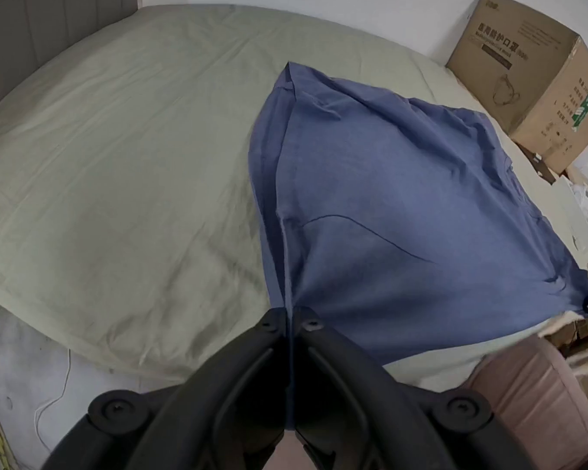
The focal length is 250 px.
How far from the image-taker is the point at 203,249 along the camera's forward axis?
205 mm

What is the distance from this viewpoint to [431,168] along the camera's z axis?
30.8cm

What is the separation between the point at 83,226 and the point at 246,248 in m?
0.17

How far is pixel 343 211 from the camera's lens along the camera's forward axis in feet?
0.78

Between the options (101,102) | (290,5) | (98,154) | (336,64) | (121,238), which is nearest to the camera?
(121,238)

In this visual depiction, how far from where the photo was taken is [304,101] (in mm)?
296

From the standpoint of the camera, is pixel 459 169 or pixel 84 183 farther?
pixel 459 169

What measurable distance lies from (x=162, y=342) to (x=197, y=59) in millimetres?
481

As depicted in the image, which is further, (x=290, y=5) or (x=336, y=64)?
(x=290, y=5)

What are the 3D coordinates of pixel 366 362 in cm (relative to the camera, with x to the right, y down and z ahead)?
(2.3, 4.0, 6.9)

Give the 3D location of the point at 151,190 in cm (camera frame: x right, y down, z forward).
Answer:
(-14.5, -4.3, 22.0)

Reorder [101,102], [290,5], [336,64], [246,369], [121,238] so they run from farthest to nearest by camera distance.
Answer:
[290,5] → [336,64] → [101,102] → [121,238] → [246,369]

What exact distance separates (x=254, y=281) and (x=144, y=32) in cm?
73.8

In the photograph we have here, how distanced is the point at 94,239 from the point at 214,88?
28.5cm

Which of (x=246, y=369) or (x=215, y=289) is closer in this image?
(x=246, y=369)

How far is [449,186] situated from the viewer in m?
0.30

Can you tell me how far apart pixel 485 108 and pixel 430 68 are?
0.28 metres

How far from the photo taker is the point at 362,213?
24.2cm

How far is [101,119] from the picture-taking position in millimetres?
251

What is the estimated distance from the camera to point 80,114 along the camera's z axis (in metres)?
0.25

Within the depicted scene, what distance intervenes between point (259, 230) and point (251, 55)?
414 mm

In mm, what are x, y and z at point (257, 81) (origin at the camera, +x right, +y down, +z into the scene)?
(-61, -258, 358)

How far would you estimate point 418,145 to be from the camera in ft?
1.06
